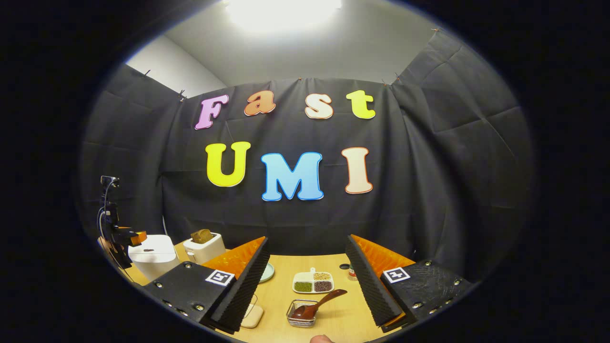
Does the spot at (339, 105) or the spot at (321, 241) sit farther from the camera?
the spot at (339, 105)
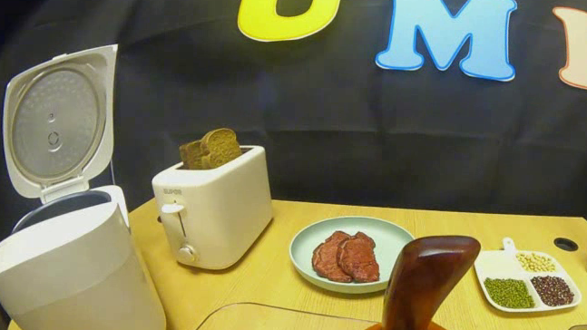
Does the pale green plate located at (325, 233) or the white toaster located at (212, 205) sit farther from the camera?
the pale green plate
